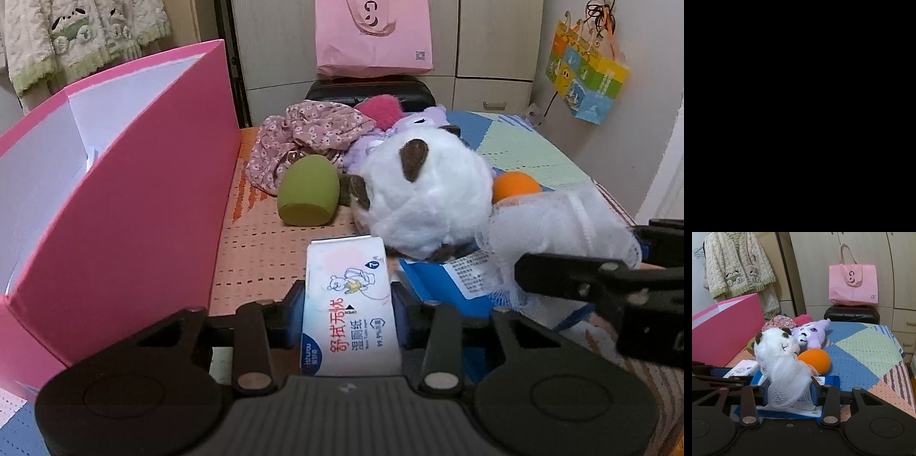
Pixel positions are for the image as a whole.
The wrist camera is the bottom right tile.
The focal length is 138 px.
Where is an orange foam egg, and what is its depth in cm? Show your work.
Location: (815, 359)
Endpoints: (805, 350), (829, 368)
Size in the image = sqrt((829 - 805)^2 + (368 - 350)^2) = 30 px
Physical size: about 4.3 cm
Distance = focal length * physical size / size in the image = 138 * 4.3 / 30 = 19.8 cm
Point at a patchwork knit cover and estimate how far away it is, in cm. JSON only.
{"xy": [862, 354], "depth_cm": 22.0}
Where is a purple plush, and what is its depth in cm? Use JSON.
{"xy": [813, 335], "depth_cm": 24.5}
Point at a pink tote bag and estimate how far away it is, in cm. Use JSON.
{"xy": [853, 284], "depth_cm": 70.2}
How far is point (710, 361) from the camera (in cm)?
24.5
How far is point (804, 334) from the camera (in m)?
0.251
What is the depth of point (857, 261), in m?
0.691
